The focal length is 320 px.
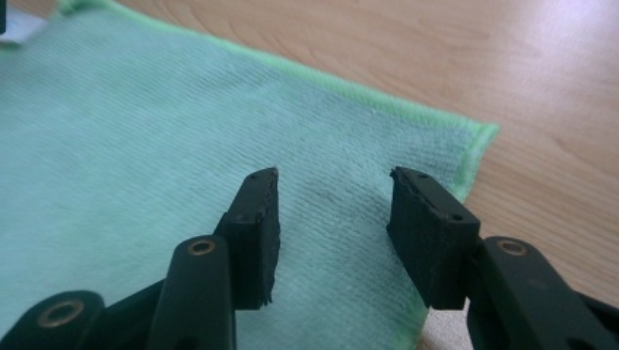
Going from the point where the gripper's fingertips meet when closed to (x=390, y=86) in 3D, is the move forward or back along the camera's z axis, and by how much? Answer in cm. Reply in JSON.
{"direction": "forward", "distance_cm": 3.6}

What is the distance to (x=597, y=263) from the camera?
0.104 meters

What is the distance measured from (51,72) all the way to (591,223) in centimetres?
25.3

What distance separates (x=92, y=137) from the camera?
14.3 centimetres

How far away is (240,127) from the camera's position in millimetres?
141

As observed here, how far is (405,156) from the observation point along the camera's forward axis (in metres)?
0.114

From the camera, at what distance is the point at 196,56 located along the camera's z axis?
167 millimetres

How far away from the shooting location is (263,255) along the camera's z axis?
7.2cm

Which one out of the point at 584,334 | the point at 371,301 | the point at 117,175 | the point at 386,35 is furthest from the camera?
the point at 386,35

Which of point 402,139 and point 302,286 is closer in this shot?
point 302,286

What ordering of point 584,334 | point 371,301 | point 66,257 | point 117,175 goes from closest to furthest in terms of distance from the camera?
1. point 584,334
2. point 371,301
3. point 66,257
4. point 117,175

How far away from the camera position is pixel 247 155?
4.94 inches

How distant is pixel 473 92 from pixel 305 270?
11.3 cm

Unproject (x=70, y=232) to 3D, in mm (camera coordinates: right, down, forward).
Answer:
(-91, 22, 121)

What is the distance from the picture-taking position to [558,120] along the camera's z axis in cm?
13.3

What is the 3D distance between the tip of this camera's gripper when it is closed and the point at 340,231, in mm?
17

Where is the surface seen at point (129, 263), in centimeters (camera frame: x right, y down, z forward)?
(-6.0, 2.9, 10.6)

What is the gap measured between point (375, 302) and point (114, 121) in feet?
0.453

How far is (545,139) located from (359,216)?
9.1 cm

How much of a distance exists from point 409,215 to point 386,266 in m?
0.018

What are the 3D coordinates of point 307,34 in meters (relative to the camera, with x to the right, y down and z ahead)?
(0.000, -0.076, 0.170)

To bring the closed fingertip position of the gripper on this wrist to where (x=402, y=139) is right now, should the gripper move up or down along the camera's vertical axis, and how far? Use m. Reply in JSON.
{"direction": "up", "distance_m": 0.022}

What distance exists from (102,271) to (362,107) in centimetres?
11.6

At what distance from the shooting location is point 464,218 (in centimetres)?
7.0

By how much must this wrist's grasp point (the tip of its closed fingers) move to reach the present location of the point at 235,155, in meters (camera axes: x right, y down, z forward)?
(-0.039, -0.017, 0.020)

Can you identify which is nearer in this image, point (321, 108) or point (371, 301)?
point (371, 301)

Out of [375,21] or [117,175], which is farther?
[375,21]
